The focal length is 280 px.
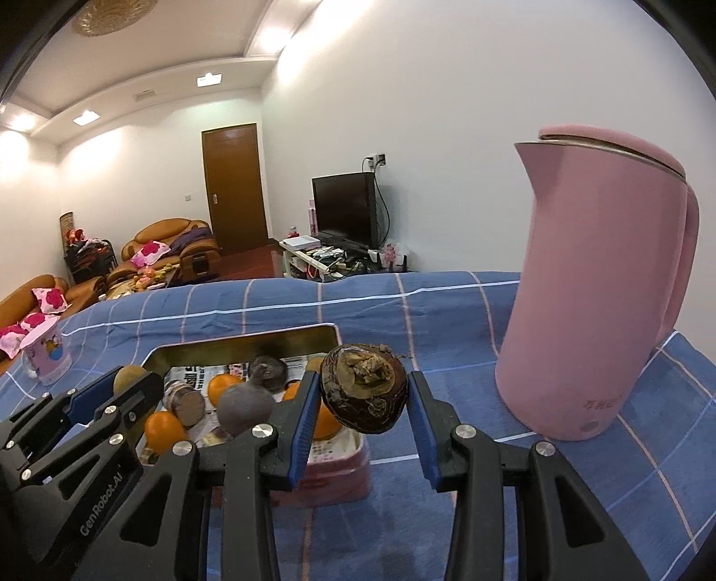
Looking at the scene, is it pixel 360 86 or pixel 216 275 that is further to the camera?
pixel 216 275

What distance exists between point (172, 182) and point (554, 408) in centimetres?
454.7

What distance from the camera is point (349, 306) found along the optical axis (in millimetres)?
286

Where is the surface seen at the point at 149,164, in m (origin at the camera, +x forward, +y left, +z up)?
(2.732, 3.108, 2.117)

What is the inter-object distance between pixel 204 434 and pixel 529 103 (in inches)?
46.97

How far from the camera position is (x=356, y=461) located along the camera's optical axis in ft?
0.406

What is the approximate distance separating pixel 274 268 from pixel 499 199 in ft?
9.075

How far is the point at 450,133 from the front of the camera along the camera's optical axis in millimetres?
999

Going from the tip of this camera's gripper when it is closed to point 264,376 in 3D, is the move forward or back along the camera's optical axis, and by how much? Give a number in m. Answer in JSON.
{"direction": "forward", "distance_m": 0.095}

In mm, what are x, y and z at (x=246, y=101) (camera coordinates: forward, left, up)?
(3157, 1809, 3273)

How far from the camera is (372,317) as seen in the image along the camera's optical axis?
0.921 feet

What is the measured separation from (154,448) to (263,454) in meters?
0.165

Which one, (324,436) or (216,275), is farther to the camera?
(216,275)

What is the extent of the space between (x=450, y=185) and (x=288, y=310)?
1.101 m

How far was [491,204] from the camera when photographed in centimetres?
96.3

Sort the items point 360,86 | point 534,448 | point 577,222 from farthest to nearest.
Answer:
1. point 360,86
2. point 577,222
3. point 534,448

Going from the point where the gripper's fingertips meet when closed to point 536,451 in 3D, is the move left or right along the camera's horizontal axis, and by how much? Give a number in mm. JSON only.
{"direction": "right", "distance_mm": 50}

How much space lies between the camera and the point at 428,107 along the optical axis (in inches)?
40.50

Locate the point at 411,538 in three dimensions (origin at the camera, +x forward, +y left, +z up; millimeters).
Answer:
(113, -29, -131)

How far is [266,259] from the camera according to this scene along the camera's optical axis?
3582 mm

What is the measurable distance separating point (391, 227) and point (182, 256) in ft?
8.190

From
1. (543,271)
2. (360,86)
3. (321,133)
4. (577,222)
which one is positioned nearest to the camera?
(577,222)

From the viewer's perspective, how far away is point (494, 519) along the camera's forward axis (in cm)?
4.1

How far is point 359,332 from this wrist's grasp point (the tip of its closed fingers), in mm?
149

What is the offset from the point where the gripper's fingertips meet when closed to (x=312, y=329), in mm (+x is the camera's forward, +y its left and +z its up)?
(124, 46, 17)

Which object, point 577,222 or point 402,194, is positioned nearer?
point 577,222

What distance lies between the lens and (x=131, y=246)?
8.825ft
